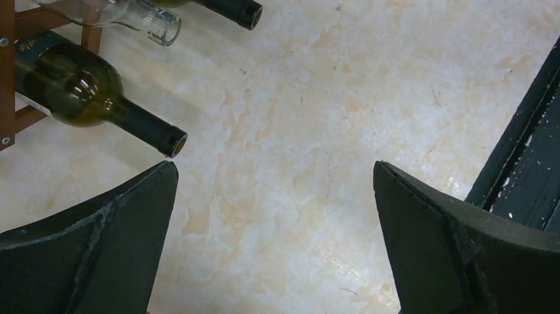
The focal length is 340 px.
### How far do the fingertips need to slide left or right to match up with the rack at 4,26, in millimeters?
207 millimeters to the left

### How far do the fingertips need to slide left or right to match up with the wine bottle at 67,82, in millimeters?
189 millimeters to the left

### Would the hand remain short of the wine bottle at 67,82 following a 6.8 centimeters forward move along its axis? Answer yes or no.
yes

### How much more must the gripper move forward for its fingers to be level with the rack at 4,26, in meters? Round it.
0.14 meters

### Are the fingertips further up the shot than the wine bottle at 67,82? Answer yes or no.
no

